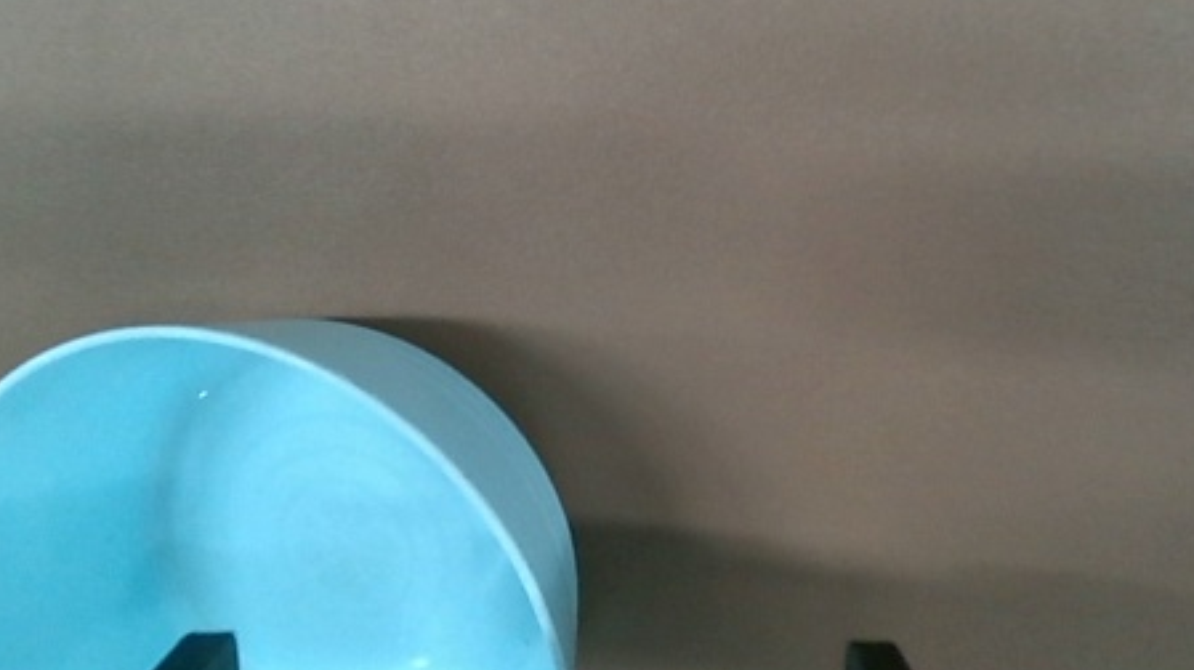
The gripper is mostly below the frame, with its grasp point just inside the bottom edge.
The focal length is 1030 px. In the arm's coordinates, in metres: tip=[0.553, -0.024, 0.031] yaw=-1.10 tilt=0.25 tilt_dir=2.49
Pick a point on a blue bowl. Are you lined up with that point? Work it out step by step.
Blue bowl: at (296, 485)
Going straight down, the gripper lands at: (584, 595)
Error right in the picture ≈ -0.063 m
Error up in the picture ≈ 0.011 m
Picture right, in the arm's axes = (cos(yaw), sin(yaw)) = (cos(-1.10), sin(-1.10)) = (0.454, -0.891)
Picture up, in the arm's axes = (-sin(yaw), cos(yaw)) = (0.891, 0.454)
Move = error right × picture right + error up × picture up = -0.063 × (0.454, -0.891) + 0.011 × (0.891, 0.454) = (-0.019, 0.061) m
Target = tip + move = (0.553, -0.024) + (-0.019, 0.061) = (0.534, 0.037) m
Distance to move = √((-0.019)² + 0.061²) = 0.064 m
Lined up (within 0.02 m)? 0.064 ≥ 0.02, so no
